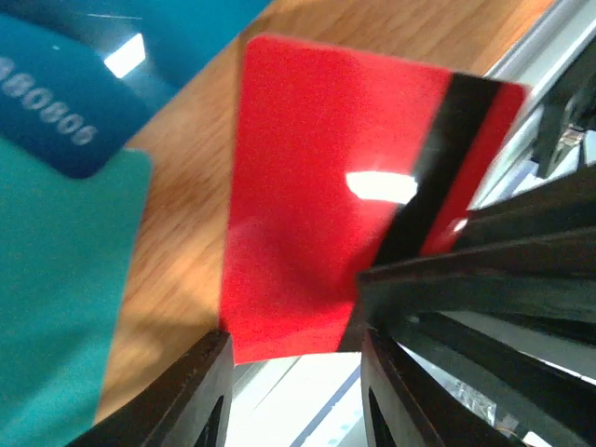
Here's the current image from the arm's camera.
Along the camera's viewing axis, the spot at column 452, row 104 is 7.3 centimeters out.
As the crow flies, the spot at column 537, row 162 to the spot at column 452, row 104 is 16.9 centimeters.
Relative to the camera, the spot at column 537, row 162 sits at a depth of 20.4 centimeters.
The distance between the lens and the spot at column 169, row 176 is 6.2 centimeters.
